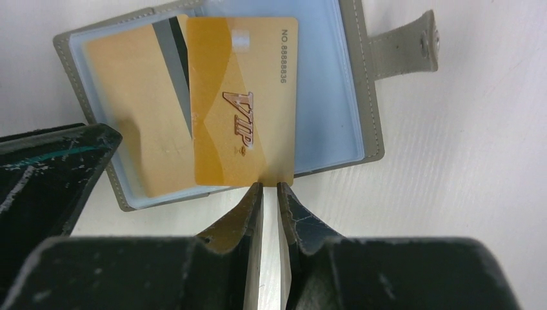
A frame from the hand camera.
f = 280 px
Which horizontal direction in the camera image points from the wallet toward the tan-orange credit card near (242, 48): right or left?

left

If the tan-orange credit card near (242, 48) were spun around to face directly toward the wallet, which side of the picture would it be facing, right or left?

right

